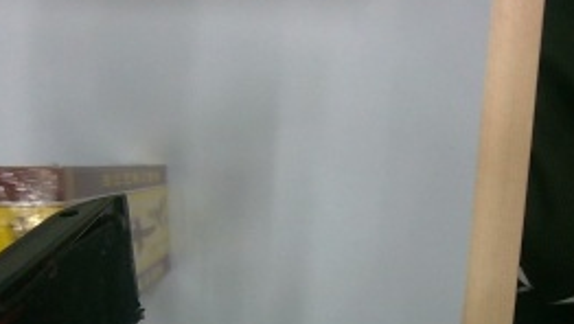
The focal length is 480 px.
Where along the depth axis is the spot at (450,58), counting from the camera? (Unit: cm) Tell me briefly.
Depth: 26.0 cm.
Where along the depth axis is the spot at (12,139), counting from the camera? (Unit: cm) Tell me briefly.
27.1 cm or so.
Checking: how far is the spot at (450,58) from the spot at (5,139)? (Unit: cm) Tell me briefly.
Looks like 24.7 cm.
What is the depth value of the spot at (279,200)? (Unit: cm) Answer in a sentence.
The spot at (279,200) sits about 26.4 cm away.
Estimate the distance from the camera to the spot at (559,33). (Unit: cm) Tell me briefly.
About 28.9 cm.
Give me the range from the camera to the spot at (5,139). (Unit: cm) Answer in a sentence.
It's about 27.1 cm away.
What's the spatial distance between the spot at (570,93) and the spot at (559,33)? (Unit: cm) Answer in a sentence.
It's about 3.7 cm.
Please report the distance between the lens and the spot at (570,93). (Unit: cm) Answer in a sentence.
The spot at (570,93) sits about 28.7 cm away.
